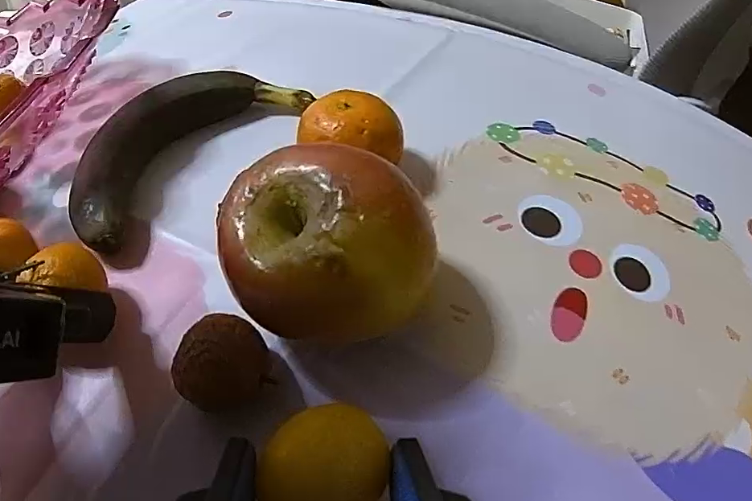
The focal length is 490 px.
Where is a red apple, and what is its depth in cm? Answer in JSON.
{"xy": [329, 244], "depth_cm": 12.7}
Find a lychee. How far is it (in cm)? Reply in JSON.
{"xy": [219, 362], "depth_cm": 14.4}
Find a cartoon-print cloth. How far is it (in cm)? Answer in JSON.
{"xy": [602, 268], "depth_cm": 17.6}
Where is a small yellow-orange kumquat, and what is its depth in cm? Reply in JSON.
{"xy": [325, 466], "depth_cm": 11.4}
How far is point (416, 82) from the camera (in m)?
0.257
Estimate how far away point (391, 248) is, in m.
0.129
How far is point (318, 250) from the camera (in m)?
0.128
